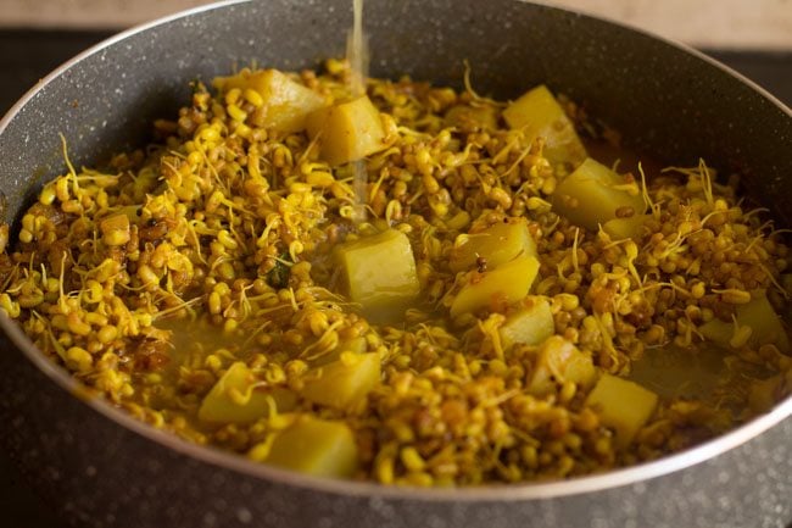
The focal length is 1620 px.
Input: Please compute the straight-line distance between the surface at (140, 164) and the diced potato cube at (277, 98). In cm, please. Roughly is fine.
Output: roughly 5 centimeters
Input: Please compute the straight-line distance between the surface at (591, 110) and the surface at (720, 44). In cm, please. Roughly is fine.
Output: roughly 11 centimeters
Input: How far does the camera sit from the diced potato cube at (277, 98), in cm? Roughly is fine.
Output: It's about 48 centimeters away.
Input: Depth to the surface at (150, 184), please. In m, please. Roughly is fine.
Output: Roughly 0.47 meters.
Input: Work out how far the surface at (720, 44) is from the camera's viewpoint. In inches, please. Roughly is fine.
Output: That's 23 inches.
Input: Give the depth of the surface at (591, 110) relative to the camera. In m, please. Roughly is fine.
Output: Roughly 0.51 meters.
